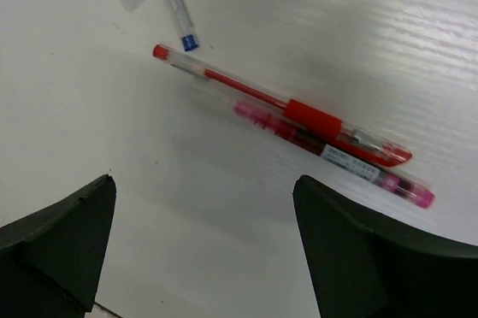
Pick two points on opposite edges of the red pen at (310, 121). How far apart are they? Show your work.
Physical span ~ 14.6 cm
Endpoints: (153, 52), (403, 162)
Span in pixels = sqrt((403 - 153)**2 + (162 - 52)**2) = 273 px
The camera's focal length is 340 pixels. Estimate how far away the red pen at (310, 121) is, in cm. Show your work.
Distance = focal length * physical span / span in pixels = 340 * 14.6 / 273 = 18.2 cm
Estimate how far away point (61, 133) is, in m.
0.249
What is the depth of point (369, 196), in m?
0.182
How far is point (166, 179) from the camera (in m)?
0.227
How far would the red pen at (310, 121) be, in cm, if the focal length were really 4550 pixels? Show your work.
Distance = focal length * physical span / span in pixels = 4550 * 14.6 / 273 = 243.3 cm
